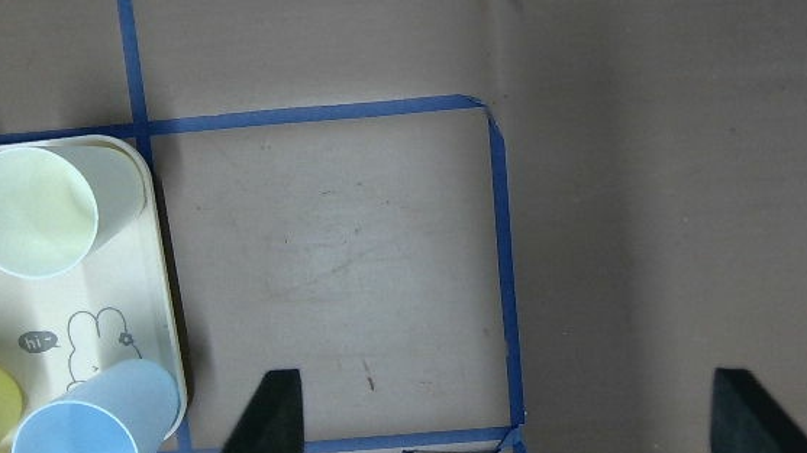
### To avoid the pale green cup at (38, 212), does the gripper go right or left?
Right

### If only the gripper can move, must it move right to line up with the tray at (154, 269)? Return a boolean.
False

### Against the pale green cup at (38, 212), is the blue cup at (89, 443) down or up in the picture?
Down

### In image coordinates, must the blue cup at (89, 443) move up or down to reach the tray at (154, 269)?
Up

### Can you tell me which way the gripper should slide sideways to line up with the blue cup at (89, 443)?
Left

